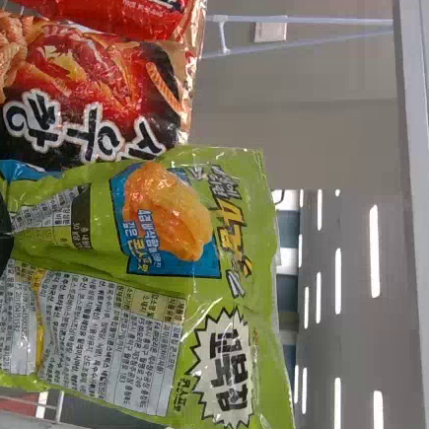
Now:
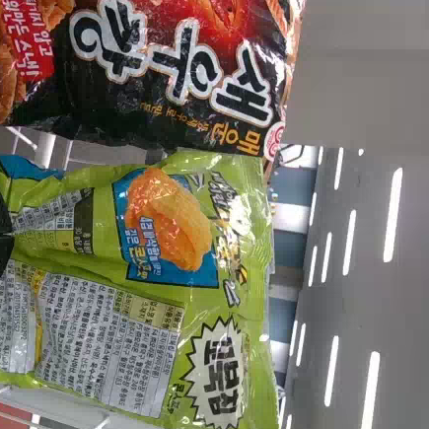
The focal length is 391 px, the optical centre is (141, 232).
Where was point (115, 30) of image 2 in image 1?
[37, 114]
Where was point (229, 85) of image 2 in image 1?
[130, 149]
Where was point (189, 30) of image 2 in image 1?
[95, 111]
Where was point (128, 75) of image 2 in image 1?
[49, 146]
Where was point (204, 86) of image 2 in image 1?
[110, 151]
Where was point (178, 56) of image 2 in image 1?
[86, 131]
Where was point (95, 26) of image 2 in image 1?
[21, 112]
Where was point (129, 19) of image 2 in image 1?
[46, 106]
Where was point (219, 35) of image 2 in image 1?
[119, 113]
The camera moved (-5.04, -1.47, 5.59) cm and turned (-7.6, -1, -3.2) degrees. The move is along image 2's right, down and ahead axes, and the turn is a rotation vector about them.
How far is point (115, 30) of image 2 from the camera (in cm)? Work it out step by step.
Same point in image 1: (37, 114)
Lens distortion: small
Corrected for the turn = (37, 114) rotated by (7.6, 1, 3.2) degrees = (48, 50)
Disparity in x = 48 - 115 = -67 px
Pixels from centre = 48 - 141 = -93 px
Depth = (focal length · move right - pixels from centre · move ahead) / disparity = (391 · (-5.04) - (-93) · 5.59) / (-67) = (-1970.64 - (-519.87)) / (-67) = -1450.77 / (-67) = 21.7 cm
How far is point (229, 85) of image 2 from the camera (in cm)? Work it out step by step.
Same point in image 1: (130, 149)
Lens distortion: small
Corrected for the turn = (130, 149) rotated by (7.6, 1, 3.2) degrees = (143, 93)
Disparity in x = 143 - 229 = -86 px
Pixels from centre = 143 - 141 = 2 px
Depth = (focal length · move right - pixels from centre · move ahead) / disparity = (391 · (-5.04) - 2 · 5.59) / (-86) = (-1970.64 - 11.18) / (-86) = -1981.82 / (-86) = 23.0 cm
